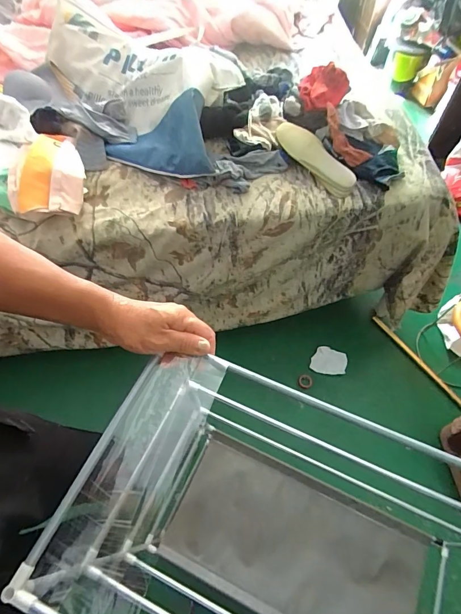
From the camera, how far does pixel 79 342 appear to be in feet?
4.11

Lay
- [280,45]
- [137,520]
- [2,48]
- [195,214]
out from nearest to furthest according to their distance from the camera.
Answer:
[137,520] → [195,214] → [2,48] → [280,45]

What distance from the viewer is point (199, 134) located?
852 mm

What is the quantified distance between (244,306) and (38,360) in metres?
0.77

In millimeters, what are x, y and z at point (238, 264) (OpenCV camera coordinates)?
(21, -116, 1001)

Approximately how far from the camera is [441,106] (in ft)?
7.47

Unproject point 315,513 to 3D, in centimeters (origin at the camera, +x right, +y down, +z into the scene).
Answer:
(18.8, 45.6, 80.2)

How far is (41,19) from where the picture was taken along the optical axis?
1.13 m

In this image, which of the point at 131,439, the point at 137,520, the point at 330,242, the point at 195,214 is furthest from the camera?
the point at 330,242

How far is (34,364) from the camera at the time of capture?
4.280 feet

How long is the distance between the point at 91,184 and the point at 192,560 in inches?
34.83

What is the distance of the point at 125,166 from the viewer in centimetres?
93.1

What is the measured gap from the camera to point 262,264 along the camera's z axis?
1018 millimetres

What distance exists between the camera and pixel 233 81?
37.05 inches

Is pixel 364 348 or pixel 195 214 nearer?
pixel 195 214

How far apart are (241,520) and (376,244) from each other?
31.34 inches

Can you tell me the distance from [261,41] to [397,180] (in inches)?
29.39

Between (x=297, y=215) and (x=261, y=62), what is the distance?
677mm

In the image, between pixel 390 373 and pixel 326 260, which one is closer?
pixel 326 260

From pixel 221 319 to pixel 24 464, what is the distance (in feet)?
2.79

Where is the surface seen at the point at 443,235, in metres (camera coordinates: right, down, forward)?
(0.611, -0.206, 1.046)

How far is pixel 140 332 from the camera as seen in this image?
0.40 m

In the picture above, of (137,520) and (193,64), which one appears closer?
(137,520)
